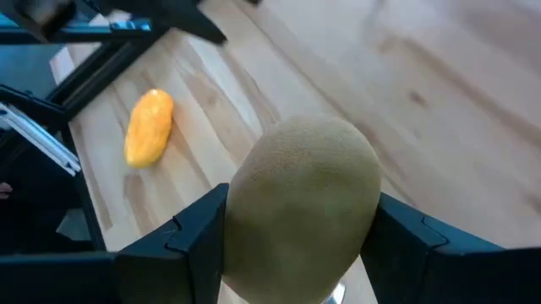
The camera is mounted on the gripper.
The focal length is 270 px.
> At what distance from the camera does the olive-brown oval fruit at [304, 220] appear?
79 millimetres
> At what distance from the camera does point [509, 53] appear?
284 millimetres
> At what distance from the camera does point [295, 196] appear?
78 millimetres
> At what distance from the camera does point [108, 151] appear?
450 millimetres
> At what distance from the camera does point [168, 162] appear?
400 millimetres
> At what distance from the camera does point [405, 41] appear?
327 millimetres
